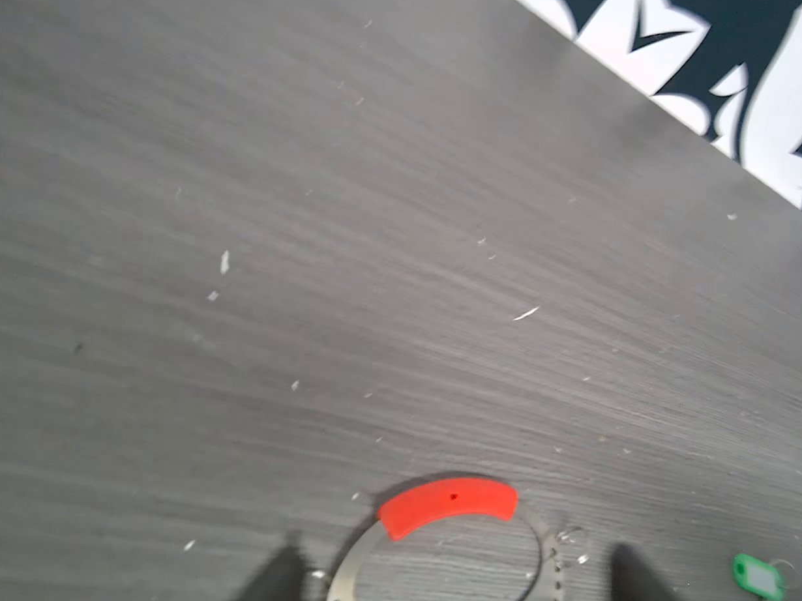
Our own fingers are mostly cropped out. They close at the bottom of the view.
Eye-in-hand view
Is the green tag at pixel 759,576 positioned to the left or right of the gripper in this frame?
right

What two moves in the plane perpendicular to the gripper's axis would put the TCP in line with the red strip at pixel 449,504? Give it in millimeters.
right 1 millimeter and down 96 millimeters

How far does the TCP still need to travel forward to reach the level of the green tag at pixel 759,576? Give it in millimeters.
approx. 144 millimeters

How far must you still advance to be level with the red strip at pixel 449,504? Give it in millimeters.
approx. 105 millimeters

